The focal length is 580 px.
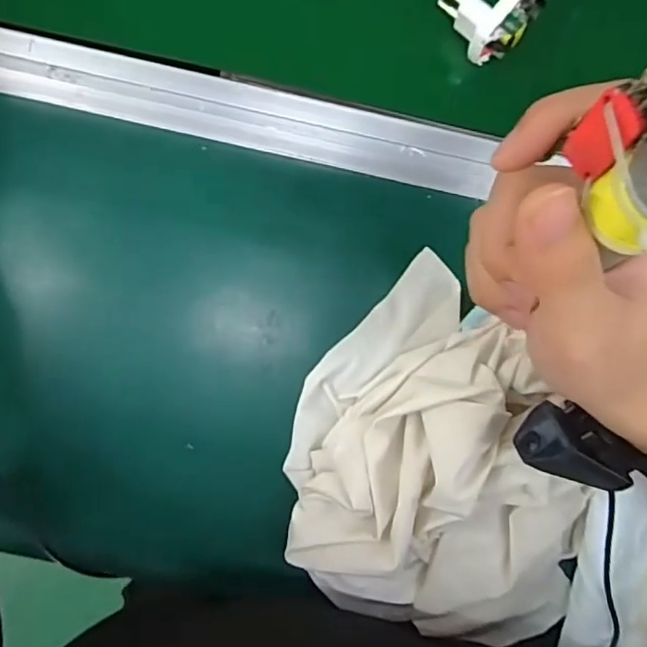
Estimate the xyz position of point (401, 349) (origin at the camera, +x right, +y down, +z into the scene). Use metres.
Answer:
(0.052, 0.018, 0.391)

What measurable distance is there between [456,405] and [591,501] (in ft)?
0.385

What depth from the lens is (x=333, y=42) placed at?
48.7cm

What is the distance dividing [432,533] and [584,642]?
0.135 metres

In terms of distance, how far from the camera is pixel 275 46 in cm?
48.8

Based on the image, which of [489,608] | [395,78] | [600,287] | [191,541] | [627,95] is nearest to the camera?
[627,95]

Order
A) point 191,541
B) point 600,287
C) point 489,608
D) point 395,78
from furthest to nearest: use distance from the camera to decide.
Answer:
point 395,78 > point 191,541 > point 489,608 > point 600,287

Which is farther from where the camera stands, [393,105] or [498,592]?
[393,105]

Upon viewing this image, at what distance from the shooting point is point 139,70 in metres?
0.389

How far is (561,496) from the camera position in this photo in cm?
36.6

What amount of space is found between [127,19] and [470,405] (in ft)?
1.251

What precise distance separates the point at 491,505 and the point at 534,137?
248 mm

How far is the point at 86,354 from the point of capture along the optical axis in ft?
1.559

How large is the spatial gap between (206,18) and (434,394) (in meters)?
0.349

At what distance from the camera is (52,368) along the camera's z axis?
1.505ft

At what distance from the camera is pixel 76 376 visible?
470mm

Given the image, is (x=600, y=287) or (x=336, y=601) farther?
(x=336, y=601)

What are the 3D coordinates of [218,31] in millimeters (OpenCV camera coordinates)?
(-85, -237, 476)

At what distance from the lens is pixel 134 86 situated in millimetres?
393

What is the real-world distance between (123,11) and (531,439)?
1.376 ft

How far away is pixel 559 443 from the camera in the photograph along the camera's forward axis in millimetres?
285

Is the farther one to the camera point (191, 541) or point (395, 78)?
point (395, 78)

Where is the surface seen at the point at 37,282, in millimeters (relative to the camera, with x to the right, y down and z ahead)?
(-221, -31, 454)
